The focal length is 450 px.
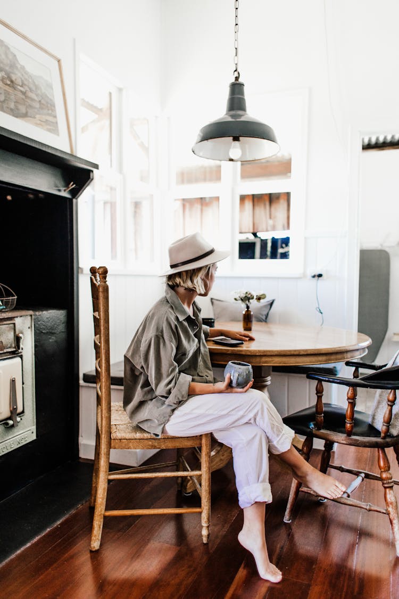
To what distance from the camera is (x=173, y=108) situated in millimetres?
4383

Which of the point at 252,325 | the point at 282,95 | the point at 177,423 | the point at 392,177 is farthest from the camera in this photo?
the point at 392,177

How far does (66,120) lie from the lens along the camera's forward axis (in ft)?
9.30

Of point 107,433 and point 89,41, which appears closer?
point 107,433

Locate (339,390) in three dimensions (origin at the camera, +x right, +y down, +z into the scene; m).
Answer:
(1.24, 0.80, 4.00)

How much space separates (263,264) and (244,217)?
0.49 metres

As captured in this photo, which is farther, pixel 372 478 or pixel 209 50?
pixel 209 50

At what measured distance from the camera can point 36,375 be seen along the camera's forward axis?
8.53ft

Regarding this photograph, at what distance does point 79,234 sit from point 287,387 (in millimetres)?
1808

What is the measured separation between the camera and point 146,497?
2434 mm

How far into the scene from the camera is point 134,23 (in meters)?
3.82

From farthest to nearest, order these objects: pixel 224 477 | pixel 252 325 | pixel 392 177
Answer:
pixel 392 177 → pixel 252 325 → pixel 224 477

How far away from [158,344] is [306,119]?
2.92 m

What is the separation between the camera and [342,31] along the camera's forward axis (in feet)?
12.5

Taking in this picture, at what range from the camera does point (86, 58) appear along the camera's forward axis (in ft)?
10.3

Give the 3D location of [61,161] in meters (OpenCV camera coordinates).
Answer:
(-0.76, -0.77, 2.52)

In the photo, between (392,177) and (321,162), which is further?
(392,177)

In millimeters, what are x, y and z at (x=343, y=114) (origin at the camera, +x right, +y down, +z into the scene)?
(1225, -1576, 3861)

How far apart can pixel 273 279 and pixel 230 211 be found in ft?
2.61

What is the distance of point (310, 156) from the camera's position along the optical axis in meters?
3.97

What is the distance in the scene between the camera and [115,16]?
3488mm

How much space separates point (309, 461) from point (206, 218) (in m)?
2.48

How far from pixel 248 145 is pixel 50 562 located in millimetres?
2425
